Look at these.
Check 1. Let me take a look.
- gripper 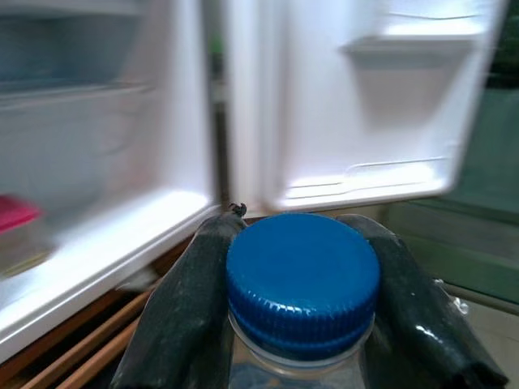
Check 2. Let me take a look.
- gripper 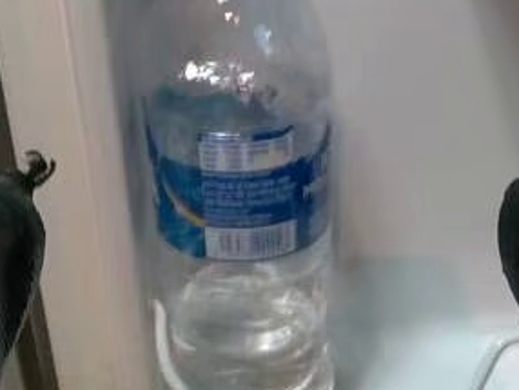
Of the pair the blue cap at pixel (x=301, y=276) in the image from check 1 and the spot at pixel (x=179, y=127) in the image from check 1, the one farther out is the spot at pixel (x=179, y=127) in the image from check 1.
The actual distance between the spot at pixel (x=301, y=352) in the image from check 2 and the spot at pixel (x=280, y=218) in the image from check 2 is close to 66 mm.
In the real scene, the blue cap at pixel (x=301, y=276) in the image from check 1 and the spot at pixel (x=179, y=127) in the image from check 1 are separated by 498 mm, point to point.
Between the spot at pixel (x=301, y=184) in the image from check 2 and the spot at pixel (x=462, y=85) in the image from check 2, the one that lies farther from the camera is the spot at pixel (x=462, y=85) in the image from check 2.
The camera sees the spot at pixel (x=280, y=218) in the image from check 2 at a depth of 232 mm.
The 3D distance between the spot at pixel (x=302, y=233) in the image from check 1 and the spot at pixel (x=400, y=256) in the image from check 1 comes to 21 mm.
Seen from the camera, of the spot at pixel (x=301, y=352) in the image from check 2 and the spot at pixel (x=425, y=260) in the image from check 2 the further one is the spot at pixel (x=425, y=260) in the image from check 2.
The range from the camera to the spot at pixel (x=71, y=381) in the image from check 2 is 354 mm.
